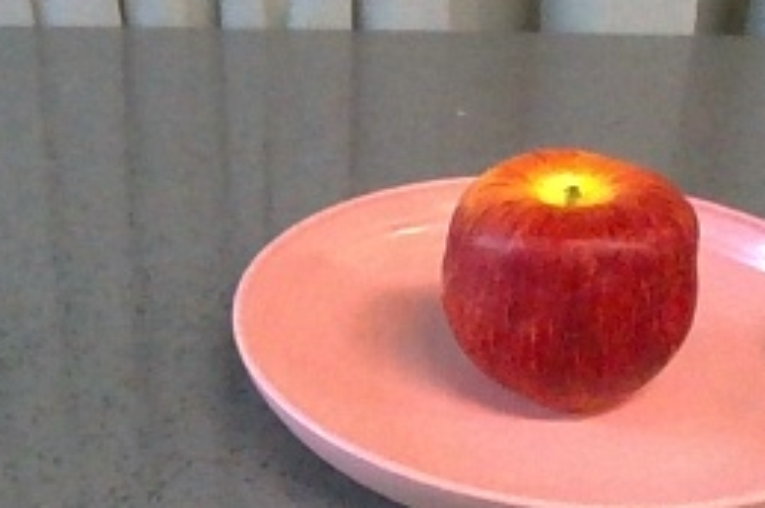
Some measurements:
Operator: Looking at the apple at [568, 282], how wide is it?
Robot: 2.7 in
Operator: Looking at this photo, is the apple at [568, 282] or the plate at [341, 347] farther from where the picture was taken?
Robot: the plate
